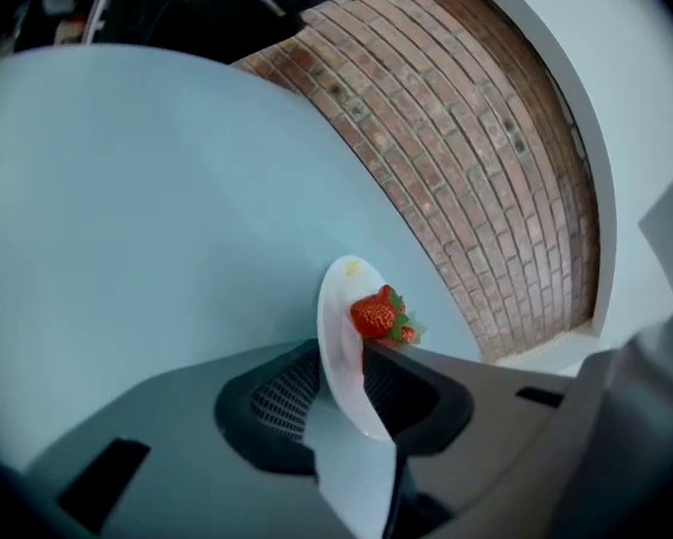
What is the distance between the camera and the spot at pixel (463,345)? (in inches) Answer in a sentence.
The spot at pixel (463,345) appears at a camera distance of 18.2 inches.

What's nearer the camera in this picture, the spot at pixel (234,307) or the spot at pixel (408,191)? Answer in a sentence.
Comparing how far the spot at pixel (234,307) and the spot at pixel (408,191) are from the camera, the nearer is the spot at pixel (234,307).

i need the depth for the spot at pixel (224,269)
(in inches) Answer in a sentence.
The depth at the spot at pixel (224,269) is 3.7 inches.

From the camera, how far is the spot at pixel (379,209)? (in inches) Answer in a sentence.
The distance between the lens and the spot at pixel (379,209) is 15.1 inches.

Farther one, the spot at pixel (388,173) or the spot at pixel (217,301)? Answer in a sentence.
As for the spot at pixel (388,173) and the spot at pixel (217,301), the farther away is the spot at pixel (388,173).

